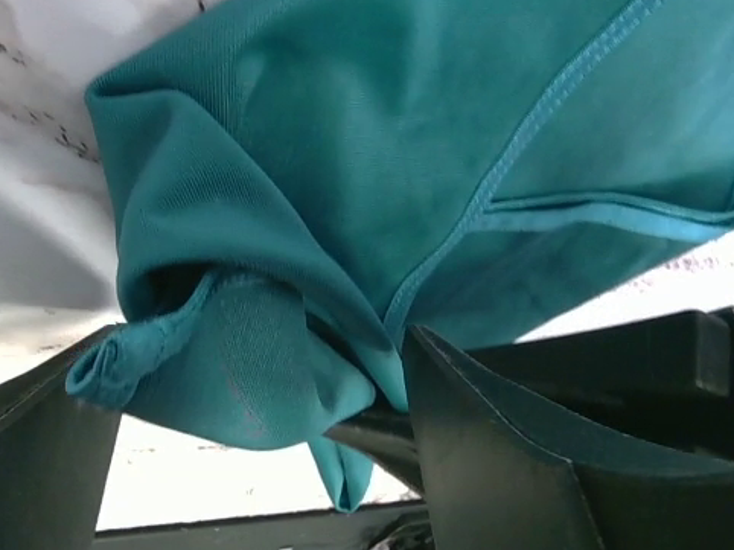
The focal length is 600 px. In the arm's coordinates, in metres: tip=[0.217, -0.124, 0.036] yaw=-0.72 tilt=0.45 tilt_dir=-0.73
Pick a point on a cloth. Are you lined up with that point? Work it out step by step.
Cloth: at (488, 104)
Going straight down, the gripper lands at: (227, 270)
Offset right in the image ≈ 0.074 m
Offset up in the image ≈ 0.033 m
Image right, in the arm's axes = (cos(yaw), sin(yaw)) = (cos(-0.72), sin(-0.72)) = (0.752, -0.659)
Image up, in the arm's axes = (-sin(yaw), cos(yaw)) = (0.659, 0.752)
Move = offset right × image right + offset up × image up = 0.074 × (0.752, -0.659) + 0.033 × (0.659, 0.752) = (0.077, -0.024) m
New position = tip + move = (0.217, -0.124) + (0.077, -0.024) = (0.294, -0.148) m
Length of the move = √(0.077² + (-0.024)²) = 0.081 m
Lined up (within 0.02 m)? 0.081 ≥ 0.02, so no
